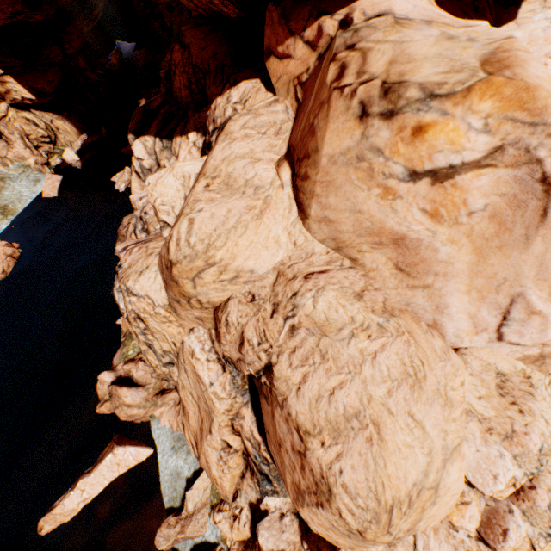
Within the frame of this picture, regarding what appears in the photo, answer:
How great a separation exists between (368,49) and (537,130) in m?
4.08

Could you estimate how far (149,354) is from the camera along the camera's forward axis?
1084 cm

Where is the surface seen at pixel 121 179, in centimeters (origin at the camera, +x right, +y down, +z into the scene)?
(-1368, -854, 2452)

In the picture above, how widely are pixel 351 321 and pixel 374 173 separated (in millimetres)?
3057

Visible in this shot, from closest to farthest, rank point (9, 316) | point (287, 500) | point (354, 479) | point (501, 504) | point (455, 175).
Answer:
1. point (354, 479)
2. point (455, 175)
3. point (501, 504)
4. point (287, 500)
5. point (9, 316)

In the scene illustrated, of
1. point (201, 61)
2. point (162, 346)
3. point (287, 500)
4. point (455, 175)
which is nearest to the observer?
point (455, 175)

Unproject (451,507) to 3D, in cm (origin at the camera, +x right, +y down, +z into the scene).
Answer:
(329, 434, 515)

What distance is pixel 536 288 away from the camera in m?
5.07

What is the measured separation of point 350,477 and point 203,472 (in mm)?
8658

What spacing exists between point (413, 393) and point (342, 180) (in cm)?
445

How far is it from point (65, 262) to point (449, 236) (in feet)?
77.7

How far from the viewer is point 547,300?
507 centimetres

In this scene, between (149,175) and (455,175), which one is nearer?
(455,175)

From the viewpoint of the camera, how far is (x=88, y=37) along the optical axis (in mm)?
47094

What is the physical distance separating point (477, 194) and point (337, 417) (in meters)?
4.71

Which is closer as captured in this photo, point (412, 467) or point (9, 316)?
point (412, 467)

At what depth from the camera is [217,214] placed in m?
7.29

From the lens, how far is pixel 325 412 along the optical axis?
16.0 ft

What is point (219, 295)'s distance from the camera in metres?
7.16

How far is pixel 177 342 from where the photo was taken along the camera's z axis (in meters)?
9.33

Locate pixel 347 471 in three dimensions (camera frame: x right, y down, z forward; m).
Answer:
(1.15, 3.14, 4.41)

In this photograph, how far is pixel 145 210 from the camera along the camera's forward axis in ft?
44.3

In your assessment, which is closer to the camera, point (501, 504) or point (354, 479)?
point (354, 479)
